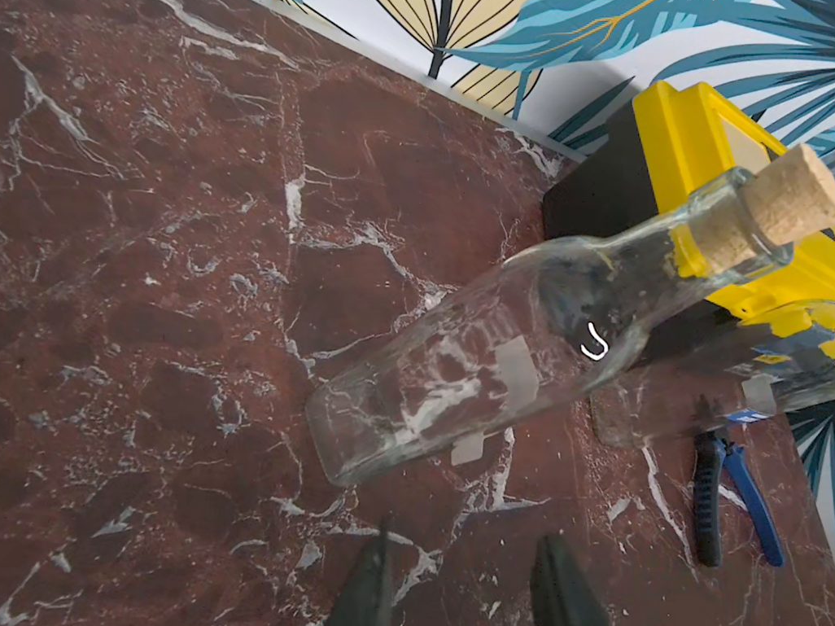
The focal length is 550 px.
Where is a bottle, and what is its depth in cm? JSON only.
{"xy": [543, 327], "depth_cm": 19.2}
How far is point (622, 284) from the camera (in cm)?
17.9
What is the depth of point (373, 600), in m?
0.077
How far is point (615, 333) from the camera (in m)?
0.184
